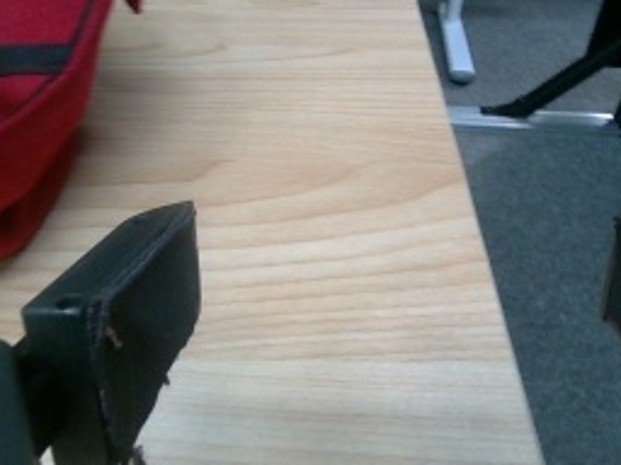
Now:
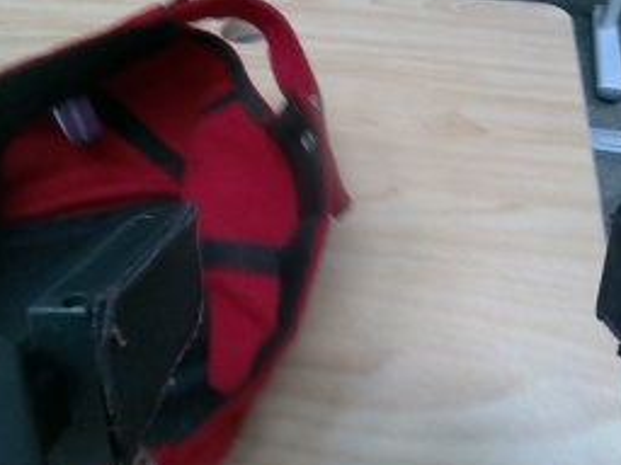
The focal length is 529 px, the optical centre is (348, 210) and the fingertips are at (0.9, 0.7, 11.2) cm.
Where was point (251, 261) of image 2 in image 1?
[37, 62]
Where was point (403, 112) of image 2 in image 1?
out of view
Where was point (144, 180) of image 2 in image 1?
out of view
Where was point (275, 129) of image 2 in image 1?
out of view
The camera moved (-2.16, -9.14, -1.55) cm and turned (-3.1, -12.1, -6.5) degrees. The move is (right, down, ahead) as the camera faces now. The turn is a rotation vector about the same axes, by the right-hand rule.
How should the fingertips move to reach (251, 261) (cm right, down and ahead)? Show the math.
Same point in image 1: (37, 62)
Lens distortion: small
Without the rotation = (37, 62) rotated by (3.1, 12.1, 6.5) degrees = (187, 20)
Disparity in y = 20 - 261 = -241 px
Pixels from centre = 20 - 210 = -190 px
Depth = (focal length * move down - pixels from centre * move ahead) / disparity = (529 * (-9.14) - (-190) * (-1.55)) / (-241) = (-4835.06 - 294.5) / (-241) = -5129.56 / (-241) = 21.3 cm
Right of the camera = (x - centre x) * depth / focal length = (251 - 348) * 21.3 / 529 = -3.9 cm
Down from the camera = (y - centre y) * depth / focal length = (261 - 210) * 21.3 / 529 = 2.1 cm
From the fingertips = (right, down, depth) - fingertips = (-3.9, 2.1, 21.3) - (0.9, 0.7, 11.2) = (-4.8, 1.4, 10.1) cm
Is that point where the fingertips would close? no
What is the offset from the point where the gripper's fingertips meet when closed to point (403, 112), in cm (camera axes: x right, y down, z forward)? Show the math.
Same point in image 1: out of view, so can't triangulate
Estimated depth ≈ 33.6 cm
Right of the camera = (x - centre x) * depth / focal length = (403 - 348) * 33.6 / 529 = 3.5 cm
Down from the camera = (y - centre y) * depth / focal length = (112 - 210) * 33.6 / 529 = -6.2 cm
From the fingertips = (right, down, depth) - fingertips = (3.5, -6.2, 33.6) - (0.9, 0.7, 11.2) = (2.6, -6.9, 22.4) cm
Is that point where the fingertips would close? no
